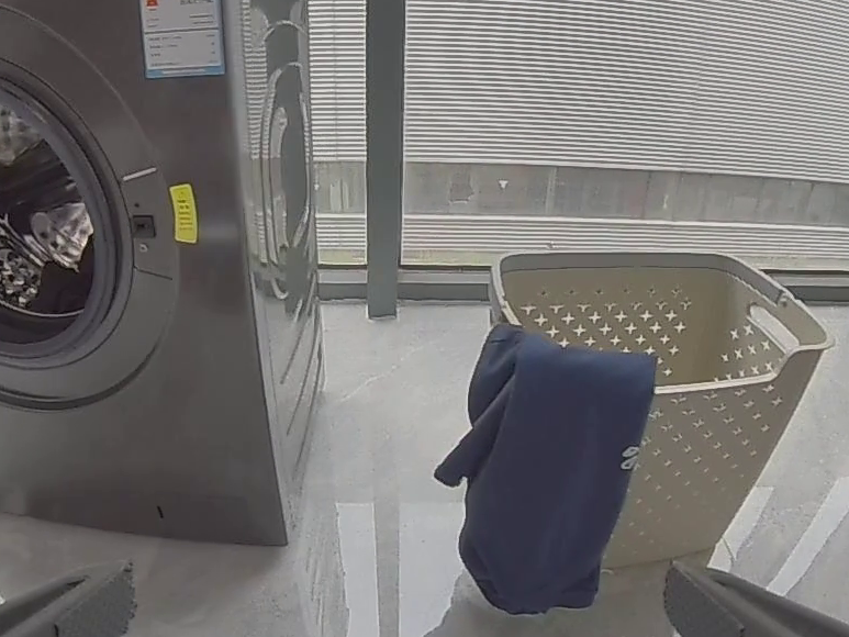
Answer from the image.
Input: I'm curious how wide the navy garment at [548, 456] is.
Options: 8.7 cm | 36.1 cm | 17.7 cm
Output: 17.7 cm
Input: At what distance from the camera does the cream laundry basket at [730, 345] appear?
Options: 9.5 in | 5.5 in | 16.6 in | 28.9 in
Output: 28.9 in
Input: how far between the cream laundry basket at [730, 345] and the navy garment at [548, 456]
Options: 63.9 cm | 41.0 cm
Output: 41.0 cm
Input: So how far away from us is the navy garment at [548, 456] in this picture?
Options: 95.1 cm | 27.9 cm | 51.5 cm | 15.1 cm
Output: 51.5 cm
